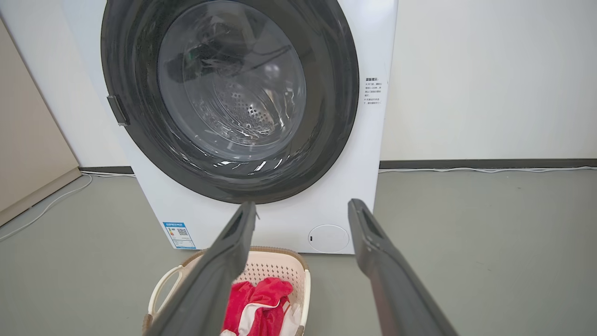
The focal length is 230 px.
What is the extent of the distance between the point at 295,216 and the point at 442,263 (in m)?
0.434

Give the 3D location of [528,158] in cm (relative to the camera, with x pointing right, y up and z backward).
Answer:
(110.2, 13.2, -106.7)

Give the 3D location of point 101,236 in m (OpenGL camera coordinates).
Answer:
(-0.792, -0.202, -0.898)

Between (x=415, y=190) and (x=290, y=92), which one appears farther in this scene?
(x=415, y=190)

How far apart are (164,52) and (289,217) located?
464 mm

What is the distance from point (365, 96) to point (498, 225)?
67.1cm

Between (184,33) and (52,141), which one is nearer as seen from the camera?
(184,33)

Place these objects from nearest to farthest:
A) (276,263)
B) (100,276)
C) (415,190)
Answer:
(276,263)
(100,276)
(415,190)

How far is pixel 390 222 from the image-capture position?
2.616 feet

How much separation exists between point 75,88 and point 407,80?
5.059 ft

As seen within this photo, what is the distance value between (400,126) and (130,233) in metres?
1.229

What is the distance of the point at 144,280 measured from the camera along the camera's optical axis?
2.290ft

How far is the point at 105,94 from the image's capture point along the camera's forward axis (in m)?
0.482

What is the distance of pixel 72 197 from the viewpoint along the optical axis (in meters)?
1.185

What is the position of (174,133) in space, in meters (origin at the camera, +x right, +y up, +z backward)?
(-0.289, 0.121, -0.530)

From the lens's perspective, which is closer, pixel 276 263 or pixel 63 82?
pixel 276 263

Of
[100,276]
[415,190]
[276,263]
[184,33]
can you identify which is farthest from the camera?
[415,190]

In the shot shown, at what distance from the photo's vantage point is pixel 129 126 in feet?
1.651

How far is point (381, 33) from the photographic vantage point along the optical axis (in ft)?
1.284

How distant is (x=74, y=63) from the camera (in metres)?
0.997

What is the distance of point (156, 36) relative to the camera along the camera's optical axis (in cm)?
42.8

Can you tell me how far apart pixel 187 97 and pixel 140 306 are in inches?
22.65

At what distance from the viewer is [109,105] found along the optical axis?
0.489m
